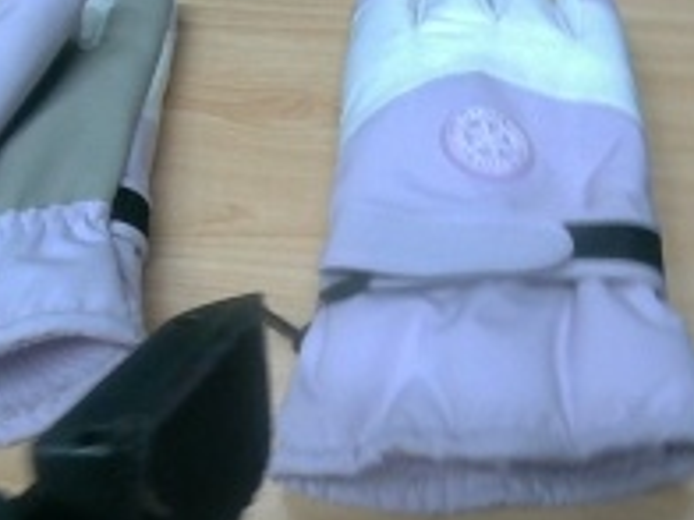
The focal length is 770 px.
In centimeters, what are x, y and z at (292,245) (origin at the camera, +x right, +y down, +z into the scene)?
(-1.7, -0.4, 26.9)

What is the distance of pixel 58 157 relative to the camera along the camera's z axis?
0.274m

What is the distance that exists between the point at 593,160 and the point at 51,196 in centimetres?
17.1

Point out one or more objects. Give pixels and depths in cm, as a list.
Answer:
- cuff (504, 454): 17.4 cm

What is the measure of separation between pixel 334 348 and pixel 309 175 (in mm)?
103

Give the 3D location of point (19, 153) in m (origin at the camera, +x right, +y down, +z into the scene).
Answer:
(-0.108, -0.035, 0.281)

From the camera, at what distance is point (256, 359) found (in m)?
0.096

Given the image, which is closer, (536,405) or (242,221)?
(536,405)

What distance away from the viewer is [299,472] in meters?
0.190

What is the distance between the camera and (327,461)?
187 millimetres

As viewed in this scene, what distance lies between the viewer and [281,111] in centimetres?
31.9

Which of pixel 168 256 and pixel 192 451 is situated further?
pixel 168 256

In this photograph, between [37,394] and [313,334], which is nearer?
[313,334]

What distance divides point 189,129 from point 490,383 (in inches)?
7.29

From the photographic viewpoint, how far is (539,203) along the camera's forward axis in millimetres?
223

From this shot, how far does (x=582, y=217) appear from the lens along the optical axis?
213 millimetres

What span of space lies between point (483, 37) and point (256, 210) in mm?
101

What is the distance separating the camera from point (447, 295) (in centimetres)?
20.3
